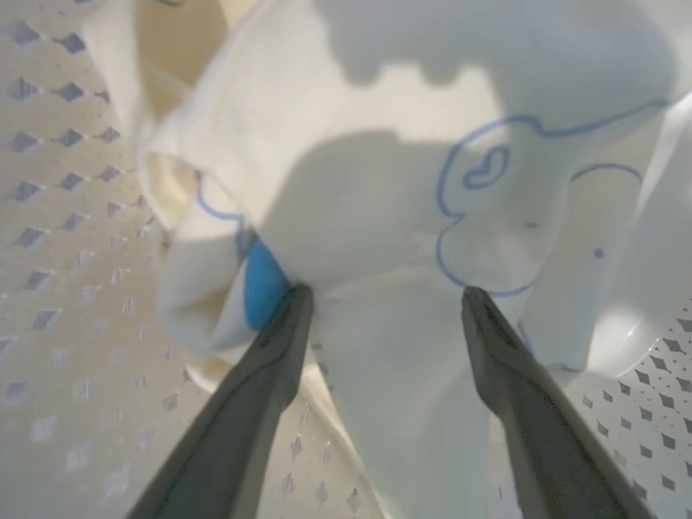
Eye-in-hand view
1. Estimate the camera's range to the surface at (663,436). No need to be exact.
0.14 m
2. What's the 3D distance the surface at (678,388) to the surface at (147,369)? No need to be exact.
0.21 m
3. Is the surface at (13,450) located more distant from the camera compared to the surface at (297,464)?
No
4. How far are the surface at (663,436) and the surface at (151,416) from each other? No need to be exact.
0.19 m
